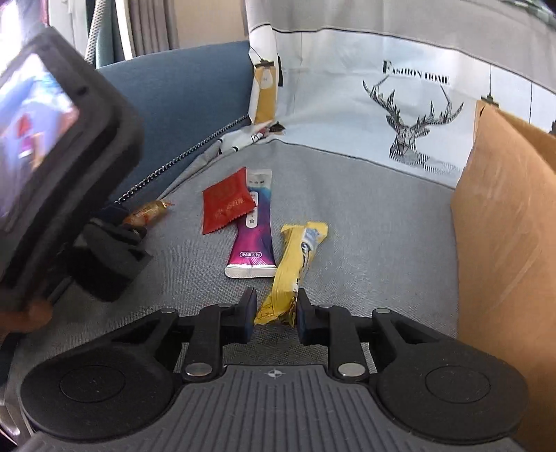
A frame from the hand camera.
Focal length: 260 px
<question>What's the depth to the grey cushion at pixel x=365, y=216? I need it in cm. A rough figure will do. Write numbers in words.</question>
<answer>Twenty-five centimetres</answer>
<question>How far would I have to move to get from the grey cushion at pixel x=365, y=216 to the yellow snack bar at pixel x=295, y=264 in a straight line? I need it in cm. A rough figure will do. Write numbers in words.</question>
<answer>Thirteen centimetres</answer>
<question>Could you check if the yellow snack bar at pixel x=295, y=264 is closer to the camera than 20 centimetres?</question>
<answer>Yes</answer>
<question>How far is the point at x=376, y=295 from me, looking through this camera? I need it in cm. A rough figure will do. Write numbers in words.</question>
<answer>Eighteen centimetres</answer>
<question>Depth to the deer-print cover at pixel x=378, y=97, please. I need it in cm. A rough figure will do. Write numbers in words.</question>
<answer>Thirty-eight centimetres</answer>
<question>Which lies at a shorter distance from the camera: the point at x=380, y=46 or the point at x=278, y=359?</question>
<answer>The point at x=278, y=359</answer>
